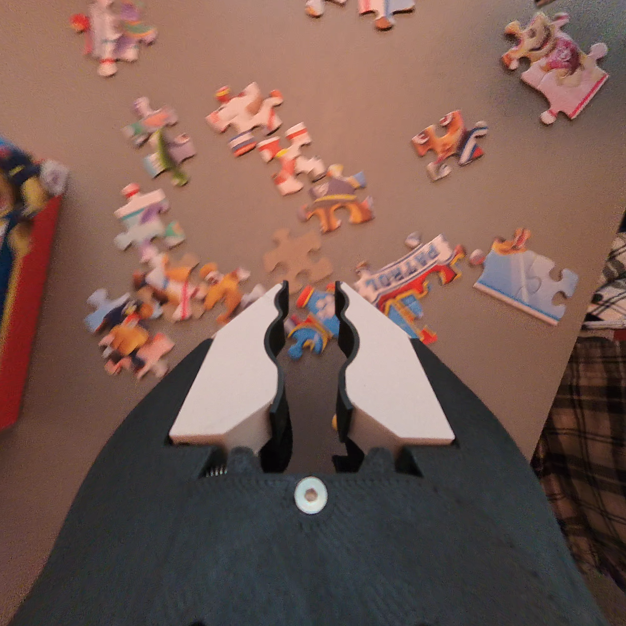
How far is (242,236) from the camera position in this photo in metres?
0.183

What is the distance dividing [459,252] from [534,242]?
2.15 inches

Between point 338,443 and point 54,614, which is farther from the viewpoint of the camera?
point 338,443

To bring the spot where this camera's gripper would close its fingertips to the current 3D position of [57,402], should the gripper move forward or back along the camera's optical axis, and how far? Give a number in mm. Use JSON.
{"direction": "forward", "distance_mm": 33}

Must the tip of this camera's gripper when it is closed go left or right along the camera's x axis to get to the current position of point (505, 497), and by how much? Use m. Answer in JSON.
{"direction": "right", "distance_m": 0.038}

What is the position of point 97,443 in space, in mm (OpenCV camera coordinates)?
(-152, 92, 186)

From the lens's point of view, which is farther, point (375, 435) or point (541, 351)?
point (541, 351)

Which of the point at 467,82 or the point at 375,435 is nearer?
the point at 375,435

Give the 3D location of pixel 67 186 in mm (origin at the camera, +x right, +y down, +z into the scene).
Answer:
(-167, -86, 178)

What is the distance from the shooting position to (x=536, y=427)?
0.628 feet

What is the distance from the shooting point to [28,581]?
0.188 metres

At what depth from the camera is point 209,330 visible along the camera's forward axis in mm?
185

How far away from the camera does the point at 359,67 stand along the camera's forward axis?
0.589 feet

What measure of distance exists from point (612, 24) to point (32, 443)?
1.633 ft

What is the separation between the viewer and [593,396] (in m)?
0.253

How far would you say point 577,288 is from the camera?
7.41 inches

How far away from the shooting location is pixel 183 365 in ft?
0.273

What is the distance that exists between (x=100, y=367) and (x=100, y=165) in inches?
5.47

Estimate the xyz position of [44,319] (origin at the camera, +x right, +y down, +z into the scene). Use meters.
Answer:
(-0.186, 0.004, 0.182)

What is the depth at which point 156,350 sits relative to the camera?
184 millimetres

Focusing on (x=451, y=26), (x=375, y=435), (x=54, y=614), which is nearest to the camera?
(x=54, y=614)

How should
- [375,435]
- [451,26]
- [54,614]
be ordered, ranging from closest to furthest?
1. [54,614]
2. [375,435]
3. [451,26]

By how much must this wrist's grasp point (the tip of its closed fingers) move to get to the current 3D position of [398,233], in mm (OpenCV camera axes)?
(61, -41, 34)

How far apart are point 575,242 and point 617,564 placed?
33.3cm

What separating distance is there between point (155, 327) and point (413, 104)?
23.7 centimetres

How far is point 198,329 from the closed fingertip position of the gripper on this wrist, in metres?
0.091

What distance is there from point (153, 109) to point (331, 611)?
254 millimetres
